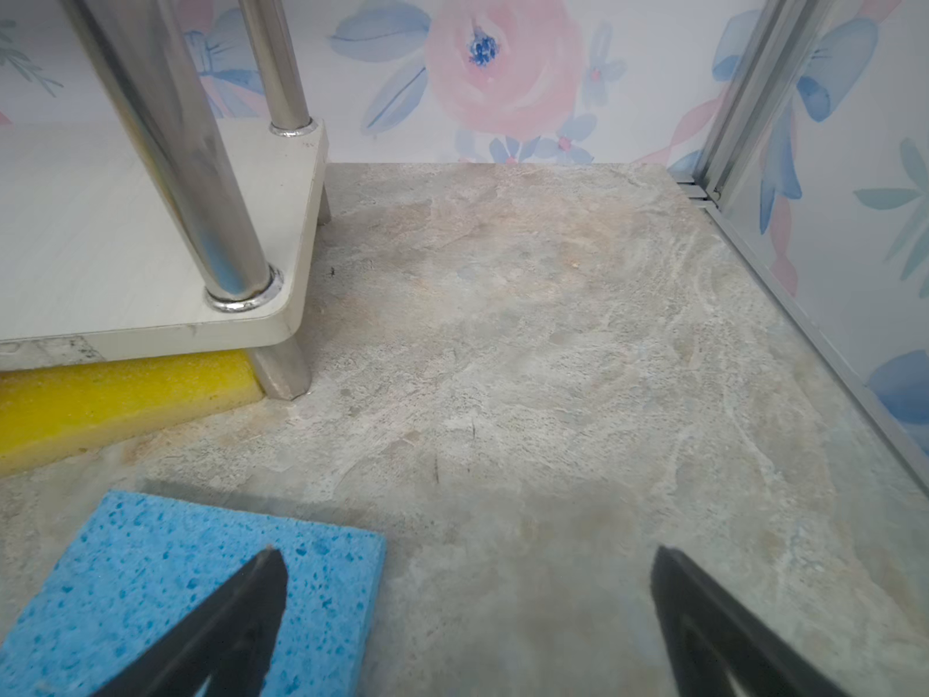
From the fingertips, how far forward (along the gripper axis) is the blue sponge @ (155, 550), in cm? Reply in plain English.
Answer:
The approach depth from the fingertips to the blue sponge @ (155, 550) is about 4.5 centimetres.
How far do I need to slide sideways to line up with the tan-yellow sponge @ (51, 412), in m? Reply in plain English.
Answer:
The left/right displacement of the tan-yellow sponge @ (51, 412) relative to the tool tip is 0.193 metres left.
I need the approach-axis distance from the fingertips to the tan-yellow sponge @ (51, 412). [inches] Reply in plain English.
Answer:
The approach-axis offset between the TCP and the tan-yellow sponge @ (51, 412) is 3.6 inches.
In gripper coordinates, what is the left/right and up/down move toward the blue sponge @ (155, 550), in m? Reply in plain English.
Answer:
The alignment correction needed for the blue sponge @ (155, 550) in the tool frame is 0.123 metres left and 0.049 metres down.
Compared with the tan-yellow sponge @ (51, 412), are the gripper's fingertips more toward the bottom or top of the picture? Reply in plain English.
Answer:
The gripper's fingertips are nearer the bottom of the picture than the tan-yellow sponge @ (51, 412).
